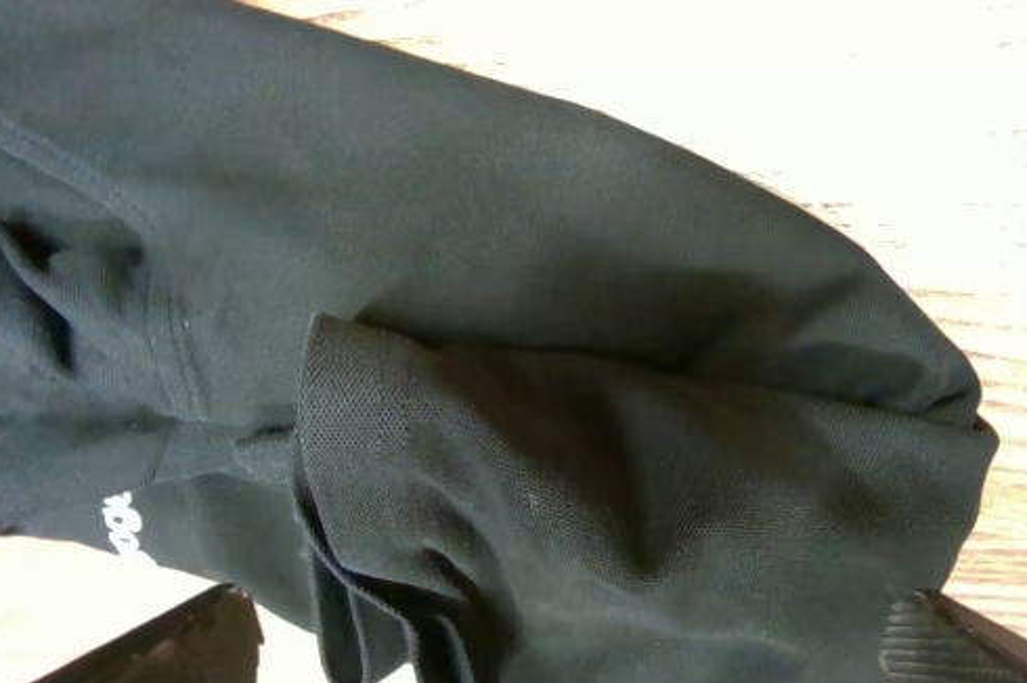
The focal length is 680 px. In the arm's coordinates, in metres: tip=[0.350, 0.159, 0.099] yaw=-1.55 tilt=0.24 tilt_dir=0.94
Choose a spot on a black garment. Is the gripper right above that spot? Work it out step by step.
Black garment: pixel (321, 283)
Going straight down, the gripper lands at: (622, 458)
Error right in the image ≈ -0.084 m
Error up in the image ≈ 0.032 m
Image right, in the arm's axes = (cos(yaw), sin(yaw)) = (cos(-1.55), sin(-1.55)) = (0.021, -1.000)
Image up, in the arm's axes = (-sin(yaw), cos(yaw)) = (1.000, 0.021)
Move = error right × image right + error up × image up = -0.084 × (0.021, -1.000) + 0.032 × (1.000, 0.021) = (0.030, 0.085) m
New position = tip + move = (0.350, 0.159) + (0.030, 0.085) = (0.380, 0.244) m
Length of the move = √(0.030² + 0.085²) = 0.090 m
Lined up (within 0.02 m)? 0.090 ≥ 0.02, so no
